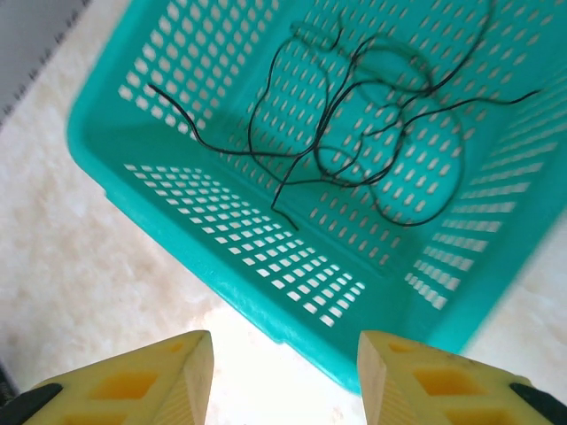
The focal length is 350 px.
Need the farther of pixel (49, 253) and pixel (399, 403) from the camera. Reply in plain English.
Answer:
Given pixel (49, 253) and pixel (399, 403), the farther one from the lens is pixel (49, 253).
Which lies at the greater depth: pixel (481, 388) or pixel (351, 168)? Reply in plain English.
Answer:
Between pixel (481, 388) and pixel (351, 168), the greater distance from the camera belongs to pixel (351, 168).
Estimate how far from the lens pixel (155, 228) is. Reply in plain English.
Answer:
The distance from the camera to pixel (155, 228) is 193 mm.
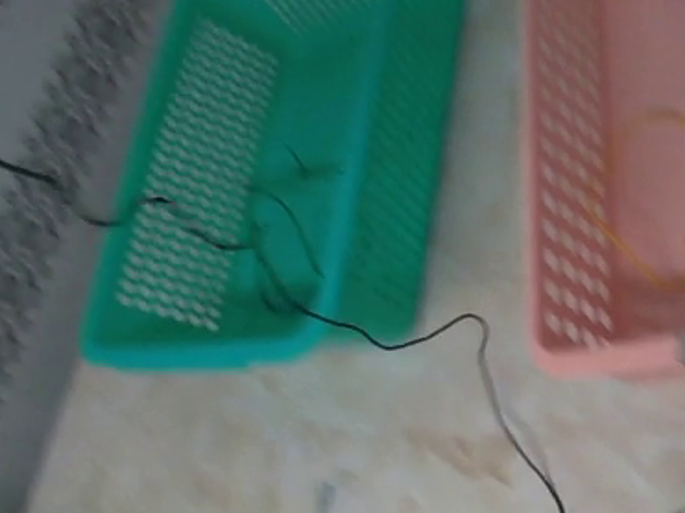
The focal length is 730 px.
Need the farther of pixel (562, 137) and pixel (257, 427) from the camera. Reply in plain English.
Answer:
Given pixel (562, 137) and pixel (257, 427), the farther one from the lens is pixel (257, 427).
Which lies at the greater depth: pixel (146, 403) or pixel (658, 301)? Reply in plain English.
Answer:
Between pixel (146, 403) and pixel (658, 301), the greater distance from the camera belongs to pixel (146, 403).
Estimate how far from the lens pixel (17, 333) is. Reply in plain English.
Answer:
The distance from the camera to pixel (17, 333) is 792 mm.
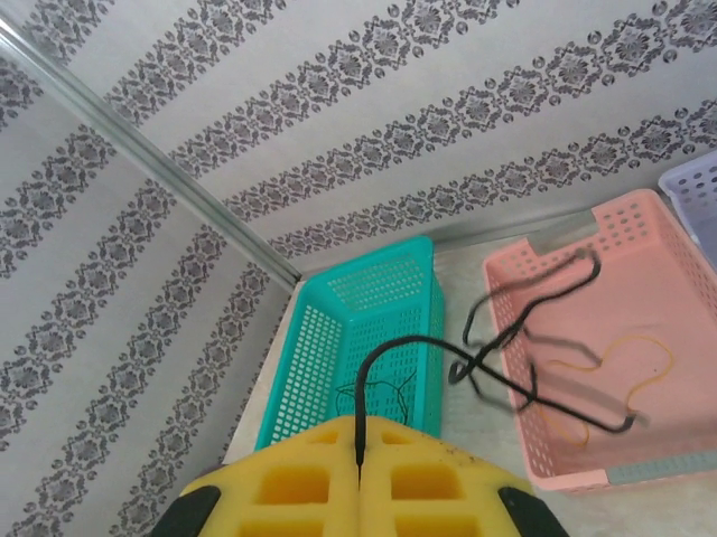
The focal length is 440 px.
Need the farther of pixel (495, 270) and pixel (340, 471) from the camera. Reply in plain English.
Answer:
Given pixel (495, 270) and pixel (340, 471), the farther one from the lens is pixel (495, 270).
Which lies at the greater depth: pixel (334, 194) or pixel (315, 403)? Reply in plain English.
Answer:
Between pixel (334, 194) and pixel (315, 403), the greater distance from the camera belongs to pixel (334, 194).
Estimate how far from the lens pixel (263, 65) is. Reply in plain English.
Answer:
The distance from the camera to pixel (263, 65) is 620 mm.
